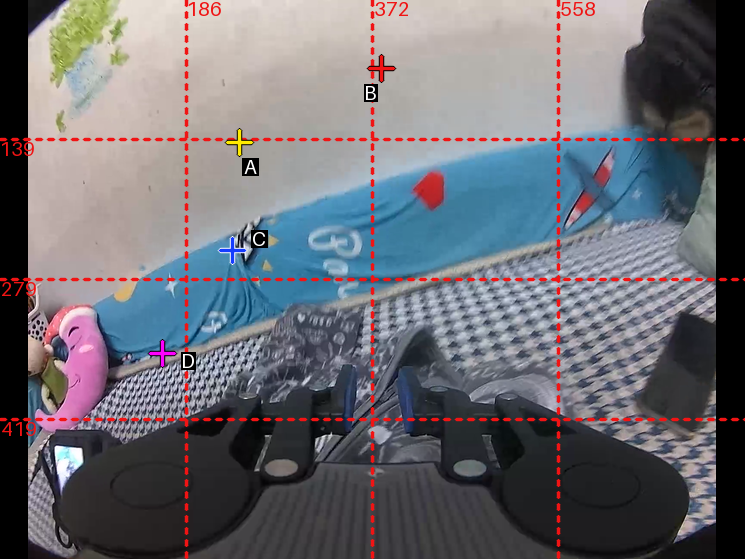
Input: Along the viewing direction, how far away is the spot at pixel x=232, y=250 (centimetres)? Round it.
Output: 55cm
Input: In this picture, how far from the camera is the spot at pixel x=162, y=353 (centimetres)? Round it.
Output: 61cm
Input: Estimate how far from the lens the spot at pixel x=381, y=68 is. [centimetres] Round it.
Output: 45cm
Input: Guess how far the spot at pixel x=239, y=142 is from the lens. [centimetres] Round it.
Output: 53cm
